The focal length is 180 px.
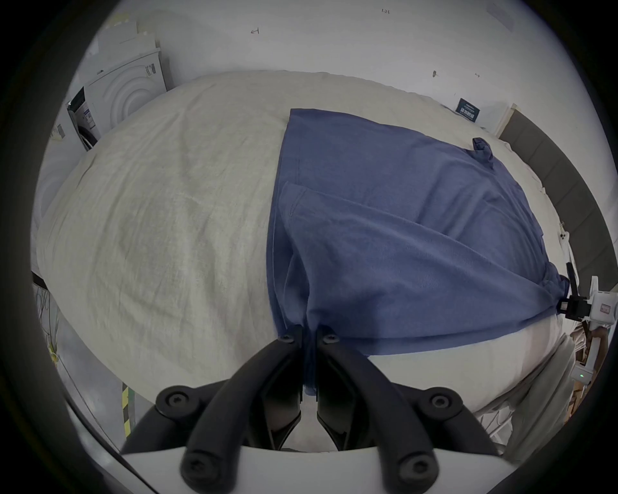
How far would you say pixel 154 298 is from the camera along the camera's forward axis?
0.366ft

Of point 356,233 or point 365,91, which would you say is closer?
point 356,233

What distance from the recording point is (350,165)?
19.3 cm

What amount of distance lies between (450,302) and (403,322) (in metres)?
0.057

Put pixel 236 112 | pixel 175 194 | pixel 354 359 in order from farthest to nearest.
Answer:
pixel 236 112, pixel 175 194, pixel 354 359

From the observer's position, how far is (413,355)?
0.380 feet

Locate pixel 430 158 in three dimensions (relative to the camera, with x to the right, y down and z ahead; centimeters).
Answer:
(18.6, -13.7, 21.9)

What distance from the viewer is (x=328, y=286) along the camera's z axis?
0.123 m

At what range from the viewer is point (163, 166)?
186 millimetres

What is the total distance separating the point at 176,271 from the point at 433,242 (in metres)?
0.228

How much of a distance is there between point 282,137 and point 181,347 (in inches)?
10.25

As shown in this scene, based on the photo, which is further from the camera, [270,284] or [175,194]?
[175,194]

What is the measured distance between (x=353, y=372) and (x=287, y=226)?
112 mm

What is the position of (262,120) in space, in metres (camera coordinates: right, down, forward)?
(-0.077, -0.209, 0.245)

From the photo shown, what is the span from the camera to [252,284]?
0.127m

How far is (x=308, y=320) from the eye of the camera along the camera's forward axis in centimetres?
11.3

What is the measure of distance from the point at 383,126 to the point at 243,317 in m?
0.334

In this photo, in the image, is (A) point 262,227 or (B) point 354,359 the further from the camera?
(A) point 262,227

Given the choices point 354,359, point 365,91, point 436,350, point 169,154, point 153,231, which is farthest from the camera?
point 365,91

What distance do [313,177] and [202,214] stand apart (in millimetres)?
115

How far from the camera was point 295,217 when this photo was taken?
148 mm

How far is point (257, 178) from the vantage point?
17.8 centimetres

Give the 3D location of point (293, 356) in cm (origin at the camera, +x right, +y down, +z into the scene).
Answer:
(-0.7, 5.2, 7.7)
